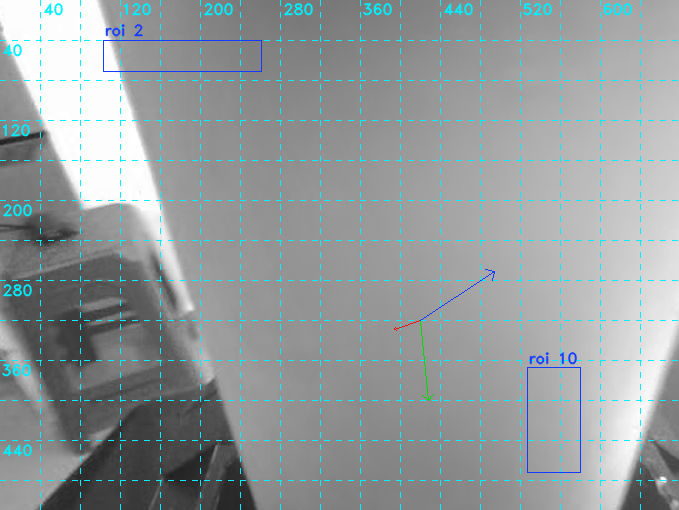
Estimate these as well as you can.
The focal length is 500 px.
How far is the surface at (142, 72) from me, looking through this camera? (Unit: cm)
4.6 centimetres.
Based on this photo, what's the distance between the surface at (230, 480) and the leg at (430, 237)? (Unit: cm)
4.4 centimetres.
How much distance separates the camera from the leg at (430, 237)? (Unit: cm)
4.2 centimetres.
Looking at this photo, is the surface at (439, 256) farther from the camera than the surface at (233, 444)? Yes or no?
No.
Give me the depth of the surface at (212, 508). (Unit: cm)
6.2 centimetres.
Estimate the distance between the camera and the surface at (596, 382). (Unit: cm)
4.9 centimetres.
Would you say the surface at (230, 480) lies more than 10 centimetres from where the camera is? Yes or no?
No.
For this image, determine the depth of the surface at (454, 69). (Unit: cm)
3.7 centimetres.
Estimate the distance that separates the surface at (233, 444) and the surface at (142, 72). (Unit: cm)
4.8 centimetres.
